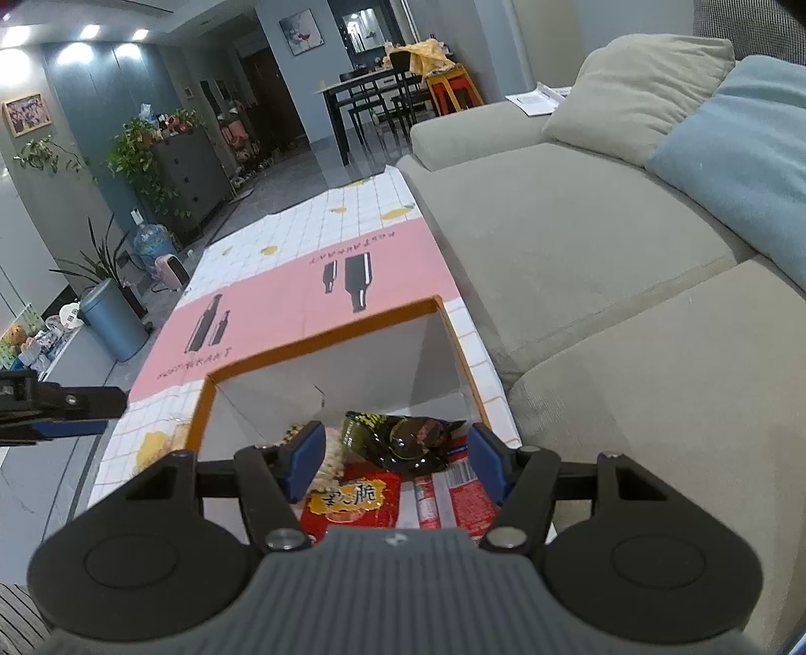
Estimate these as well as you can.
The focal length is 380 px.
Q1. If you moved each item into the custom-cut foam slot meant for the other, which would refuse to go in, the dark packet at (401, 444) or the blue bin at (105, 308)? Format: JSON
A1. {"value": "the blue bin"}

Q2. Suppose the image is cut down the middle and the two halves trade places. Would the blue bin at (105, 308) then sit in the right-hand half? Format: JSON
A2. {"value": "yes"}

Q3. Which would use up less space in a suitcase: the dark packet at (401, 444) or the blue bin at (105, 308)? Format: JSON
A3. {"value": "the dark packet"}

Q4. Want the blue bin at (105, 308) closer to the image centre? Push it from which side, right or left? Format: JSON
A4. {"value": "left"}

